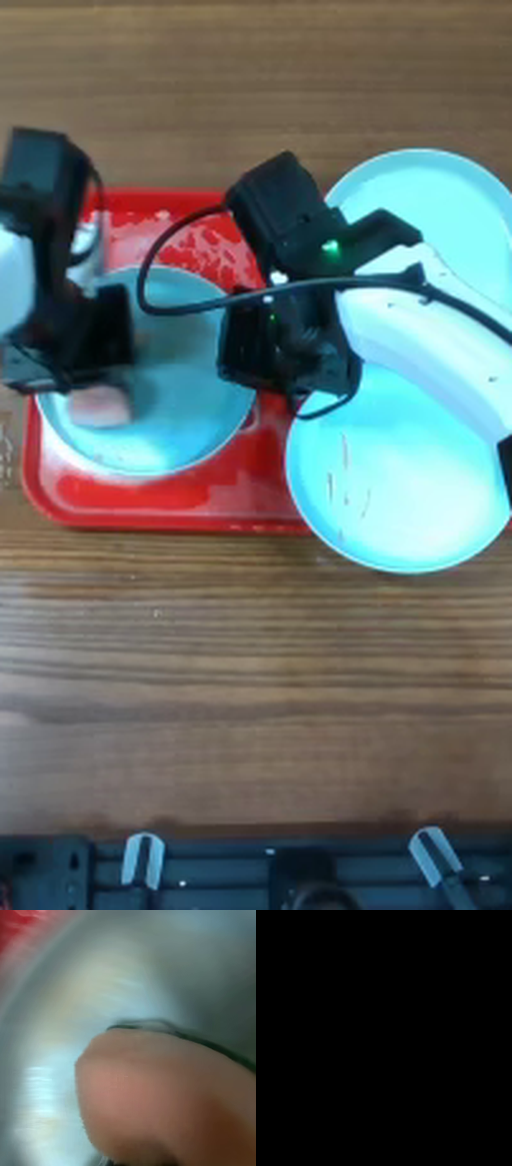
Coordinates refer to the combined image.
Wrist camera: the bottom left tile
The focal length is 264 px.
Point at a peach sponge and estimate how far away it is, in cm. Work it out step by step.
Pixel: (183, 1113)
Endpoints: (173, 1163), (194, 1042)
Span in pixels = √((194 - 173)² + (1163 - 1042)²) = 123 px
Real span ≈ 3.7 cm
Distance from the camera = focal length · real span / span in pixels = 264 · 3.7 / 123 = 7.9 cm
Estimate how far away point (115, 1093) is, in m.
0.077
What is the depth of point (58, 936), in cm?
7.2
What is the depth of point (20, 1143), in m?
0.098
